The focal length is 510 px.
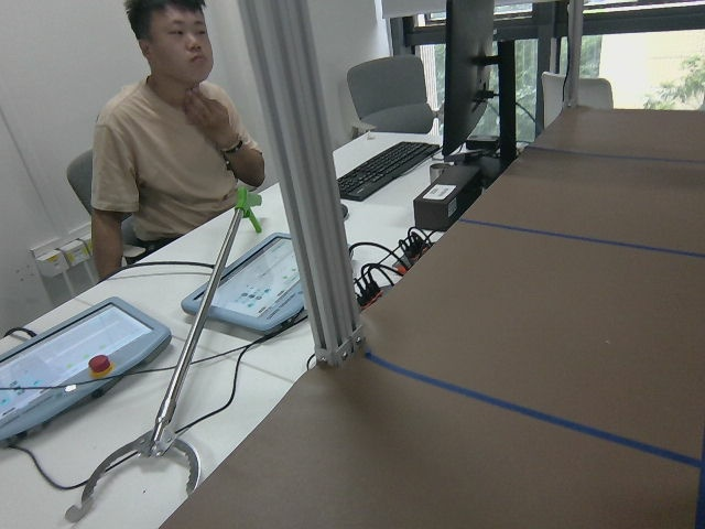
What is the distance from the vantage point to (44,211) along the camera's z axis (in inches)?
66.51

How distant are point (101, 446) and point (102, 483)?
0.06 m

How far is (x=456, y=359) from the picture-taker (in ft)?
1.91

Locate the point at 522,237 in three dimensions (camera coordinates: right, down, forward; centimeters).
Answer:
(26.2, -4.5, 78.6)

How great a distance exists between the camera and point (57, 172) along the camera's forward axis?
1687 millimetres

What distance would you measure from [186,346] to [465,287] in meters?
0.42

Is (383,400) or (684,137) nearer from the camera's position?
(383,400)

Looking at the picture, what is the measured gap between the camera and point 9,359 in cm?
82.7

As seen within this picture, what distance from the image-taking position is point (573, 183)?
35.94 inches

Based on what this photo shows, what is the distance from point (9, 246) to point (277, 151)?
60.99 inches

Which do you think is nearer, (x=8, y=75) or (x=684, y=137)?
(x=684, y=137)

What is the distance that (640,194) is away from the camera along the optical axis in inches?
33.53

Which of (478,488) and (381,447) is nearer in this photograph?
(478,488)

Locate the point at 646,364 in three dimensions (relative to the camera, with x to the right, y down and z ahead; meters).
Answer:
(0.312, 0.104, 0.542)

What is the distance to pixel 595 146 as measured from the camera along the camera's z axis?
3.410ft

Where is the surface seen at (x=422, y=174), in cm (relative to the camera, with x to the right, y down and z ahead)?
(17.7, -23.3, 129.5)

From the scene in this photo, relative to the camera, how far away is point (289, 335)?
814mm

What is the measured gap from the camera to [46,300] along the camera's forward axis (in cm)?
176.7

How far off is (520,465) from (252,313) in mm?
521

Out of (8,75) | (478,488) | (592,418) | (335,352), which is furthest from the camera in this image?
(8,75)

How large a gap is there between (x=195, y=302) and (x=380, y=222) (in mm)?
425

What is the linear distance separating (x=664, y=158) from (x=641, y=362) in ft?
1.91

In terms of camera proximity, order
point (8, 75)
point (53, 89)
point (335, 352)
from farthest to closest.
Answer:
point (53, 89), point (8, 75), point (335, 352)
